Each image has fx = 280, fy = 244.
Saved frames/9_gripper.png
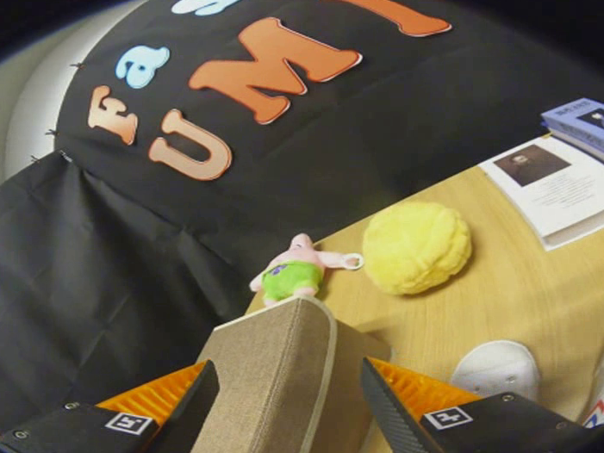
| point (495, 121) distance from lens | 50.3cm |
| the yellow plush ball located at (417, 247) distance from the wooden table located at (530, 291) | 15.1cm |
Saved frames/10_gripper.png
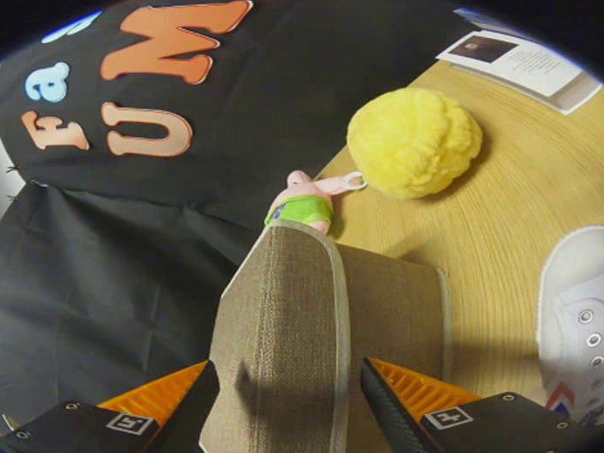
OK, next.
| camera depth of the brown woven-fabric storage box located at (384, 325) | 17.3cm |
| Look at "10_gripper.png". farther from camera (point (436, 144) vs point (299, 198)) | point (299, 198) |
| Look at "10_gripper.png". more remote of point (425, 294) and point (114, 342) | point (114, 342) |
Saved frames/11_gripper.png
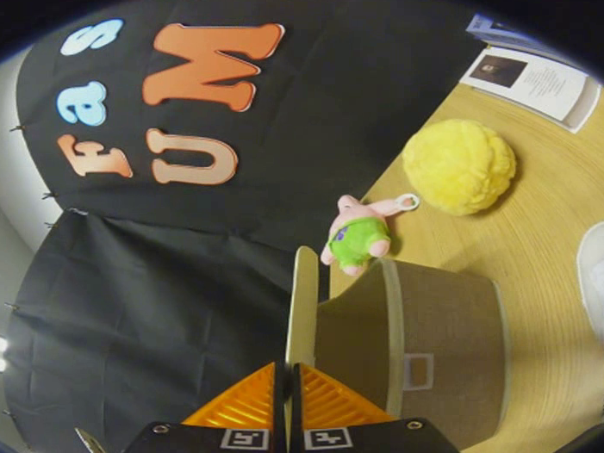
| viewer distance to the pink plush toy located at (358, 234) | 51.3cm |
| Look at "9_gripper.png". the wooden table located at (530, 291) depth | 22.5cm |
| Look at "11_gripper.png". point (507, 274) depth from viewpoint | 24.4cm |
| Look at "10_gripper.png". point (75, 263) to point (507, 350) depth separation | 61.8cm |
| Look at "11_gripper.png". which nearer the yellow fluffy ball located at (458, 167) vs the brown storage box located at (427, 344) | the brown storage box |
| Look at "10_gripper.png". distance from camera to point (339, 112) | 65.2cm |
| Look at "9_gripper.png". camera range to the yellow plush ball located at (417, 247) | 31.6cm |
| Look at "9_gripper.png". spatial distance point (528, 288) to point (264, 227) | 82.2cm |
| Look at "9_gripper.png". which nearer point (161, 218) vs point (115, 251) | point (115, 251) |
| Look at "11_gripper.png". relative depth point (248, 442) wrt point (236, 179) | -82.4cm |
